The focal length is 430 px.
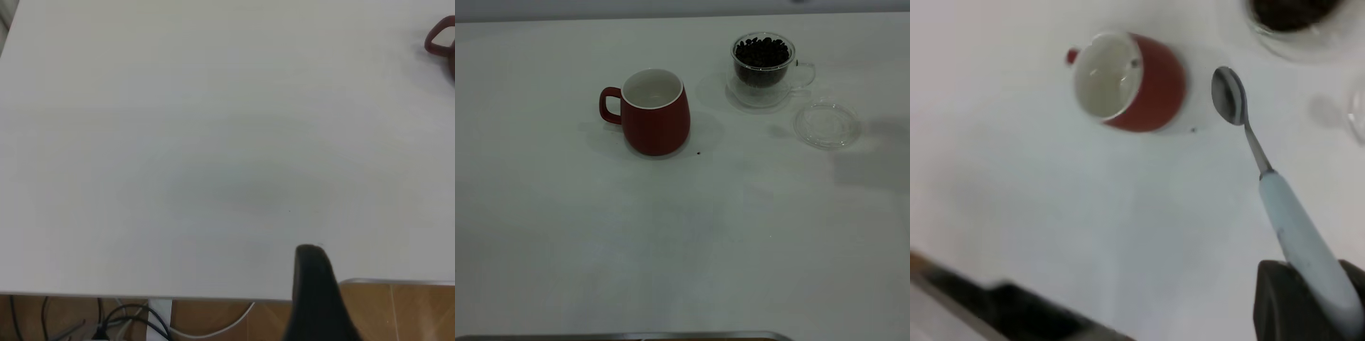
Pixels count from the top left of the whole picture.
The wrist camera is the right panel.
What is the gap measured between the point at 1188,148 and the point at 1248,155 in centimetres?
6.3

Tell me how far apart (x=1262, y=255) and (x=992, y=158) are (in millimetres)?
388

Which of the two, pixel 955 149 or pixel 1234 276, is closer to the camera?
pixel 1234 276

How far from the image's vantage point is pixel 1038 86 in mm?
556

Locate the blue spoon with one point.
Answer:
(1279,206)

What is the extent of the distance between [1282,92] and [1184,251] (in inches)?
7.24

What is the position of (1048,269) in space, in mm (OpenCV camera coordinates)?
(-109, 122, 556)

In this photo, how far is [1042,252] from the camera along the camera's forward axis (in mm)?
562

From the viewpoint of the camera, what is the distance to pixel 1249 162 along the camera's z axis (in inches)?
16.23

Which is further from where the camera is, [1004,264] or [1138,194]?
[1004,264]

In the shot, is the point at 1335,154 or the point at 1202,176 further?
the point at 1202,176

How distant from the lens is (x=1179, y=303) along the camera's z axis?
0.456 metres

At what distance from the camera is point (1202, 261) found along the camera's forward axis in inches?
17.34

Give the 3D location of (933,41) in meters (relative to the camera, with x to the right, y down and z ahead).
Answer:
(-0.308, -0.205, 0.670)

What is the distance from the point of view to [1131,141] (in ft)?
1.583

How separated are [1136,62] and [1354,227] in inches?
9.30

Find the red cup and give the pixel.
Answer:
(1131, 81)

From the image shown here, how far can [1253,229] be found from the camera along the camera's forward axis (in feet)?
1.350

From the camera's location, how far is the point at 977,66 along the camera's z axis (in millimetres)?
618
